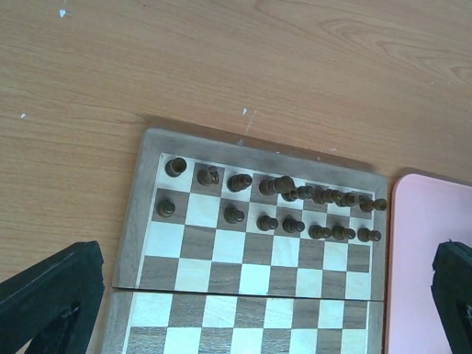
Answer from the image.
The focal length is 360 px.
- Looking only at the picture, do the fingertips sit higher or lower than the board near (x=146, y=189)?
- lower
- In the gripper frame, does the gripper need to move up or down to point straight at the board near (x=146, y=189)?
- down
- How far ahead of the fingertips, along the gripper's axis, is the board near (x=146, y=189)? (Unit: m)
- ~0.203 m
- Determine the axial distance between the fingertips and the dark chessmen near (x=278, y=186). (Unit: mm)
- ~211 mm
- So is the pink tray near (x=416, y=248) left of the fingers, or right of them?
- right
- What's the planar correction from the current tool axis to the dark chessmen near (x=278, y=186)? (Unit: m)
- 0.010 m right / 0.112 m down
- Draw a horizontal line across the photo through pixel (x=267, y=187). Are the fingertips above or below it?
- below
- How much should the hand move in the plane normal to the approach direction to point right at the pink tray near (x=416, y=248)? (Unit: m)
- 0.191 m right / 0.254 m down
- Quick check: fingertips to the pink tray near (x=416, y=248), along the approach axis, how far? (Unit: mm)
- ~284 mm
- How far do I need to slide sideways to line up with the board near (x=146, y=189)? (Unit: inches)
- 4.4 in left
